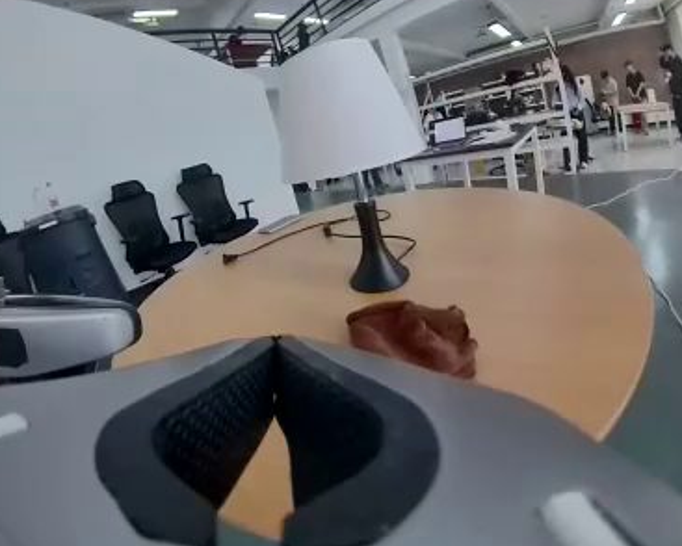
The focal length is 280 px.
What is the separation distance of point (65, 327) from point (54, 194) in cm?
238.8

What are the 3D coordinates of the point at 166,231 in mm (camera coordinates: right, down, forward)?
(-1580, -324, 2206)

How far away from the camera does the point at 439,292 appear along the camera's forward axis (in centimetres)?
39.4

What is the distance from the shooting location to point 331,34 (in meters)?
3.20

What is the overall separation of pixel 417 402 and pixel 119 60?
10.215ft

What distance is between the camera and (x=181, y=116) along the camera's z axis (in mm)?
2116

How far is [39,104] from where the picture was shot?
1118 mm

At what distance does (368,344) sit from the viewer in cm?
29.4

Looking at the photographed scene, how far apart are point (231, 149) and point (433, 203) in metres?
2.57

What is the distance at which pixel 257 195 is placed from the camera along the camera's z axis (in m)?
2.94

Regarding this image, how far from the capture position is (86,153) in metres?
1.52

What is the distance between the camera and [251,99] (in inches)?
105.00

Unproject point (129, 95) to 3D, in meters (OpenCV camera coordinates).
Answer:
(-1.878, -1.527, 1.688)

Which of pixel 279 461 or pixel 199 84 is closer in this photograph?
pixel 279 461

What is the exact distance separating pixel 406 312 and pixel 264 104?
3356 mm

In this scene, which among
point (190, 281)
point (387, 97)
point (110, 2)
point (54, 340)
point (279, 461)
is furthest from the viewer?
point (110, 2)

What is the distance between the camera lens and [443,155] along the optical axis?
1613 millimetres

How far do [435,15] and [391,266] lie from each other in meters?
4.09

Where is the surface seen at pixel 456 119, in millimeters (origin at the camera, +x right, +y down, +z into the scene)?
(894, -1066, 1826)

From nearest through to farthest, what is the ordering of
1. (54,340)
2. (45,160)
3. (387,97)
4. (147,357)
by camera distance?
(54,340)
(387,97)
(147,357)
(45,160)

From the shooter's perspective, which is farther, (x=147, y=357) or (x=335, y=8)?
(x=335, y=8)

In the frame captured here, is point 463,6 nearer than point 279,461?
No

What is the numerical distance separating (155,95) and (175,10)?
471.4 centimetres
